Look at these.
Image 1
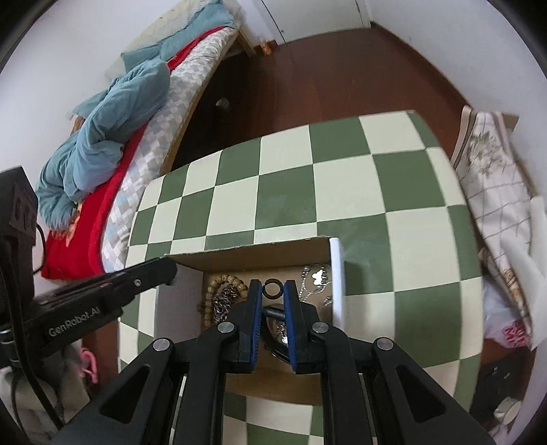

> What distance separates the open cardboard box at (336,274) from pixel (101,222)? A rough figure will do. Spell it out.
Fifty-four centimetres.
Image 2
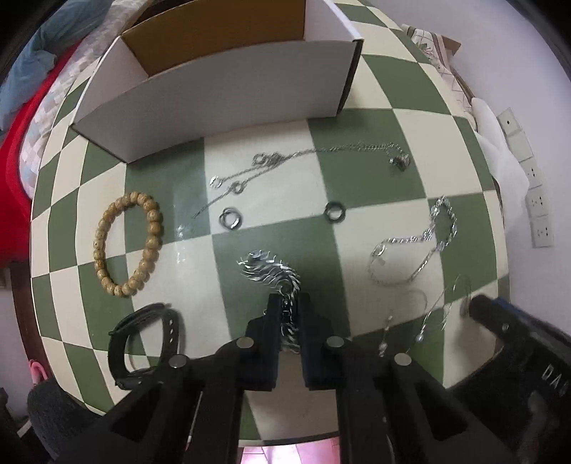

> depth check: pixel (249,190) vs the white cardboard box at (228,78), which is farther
Pixel (249,190).
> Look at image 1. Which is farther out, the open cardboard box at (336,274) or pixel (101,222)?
Pixel (101,222).
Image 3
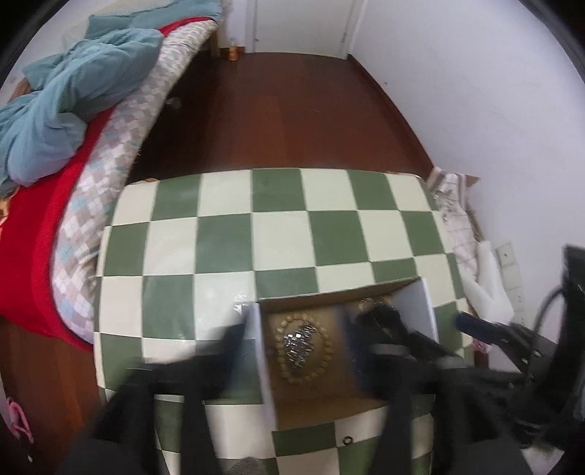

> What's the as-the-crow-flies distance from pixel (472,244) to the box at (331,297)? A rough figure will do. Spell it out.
Seventy-two centimetres.
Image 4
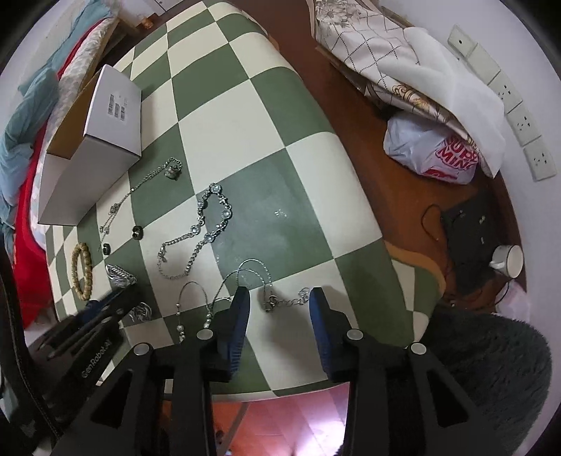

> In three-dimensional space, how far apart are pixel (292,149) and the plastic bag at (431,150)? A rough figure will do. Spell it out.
Forty-four centimetres.
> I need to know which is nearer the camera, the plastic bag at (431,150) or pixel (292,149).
Pixel (292,149).
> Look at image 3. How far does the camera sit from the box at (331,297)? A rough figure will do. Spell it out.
Twenty-one centimetres.
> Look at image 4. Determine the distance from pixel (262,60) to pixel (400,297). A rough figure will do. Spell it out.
Twenty-two centimetres.
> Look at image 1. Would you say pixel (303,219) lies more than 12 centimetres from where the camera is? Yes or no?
Yes.
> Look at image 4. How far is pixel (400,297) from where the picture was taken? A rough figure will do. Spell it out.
Twelve centimetres.
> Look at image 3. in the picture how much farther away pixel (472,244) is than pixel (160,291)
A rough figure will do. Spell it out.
Thirty-seven centimetres.
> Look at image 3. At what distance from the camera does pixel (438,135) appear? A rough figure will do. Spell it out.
Eighty-six centimetres.
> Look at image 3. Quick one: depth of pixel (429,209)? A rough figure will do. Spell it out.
Thirty-four centimetres.
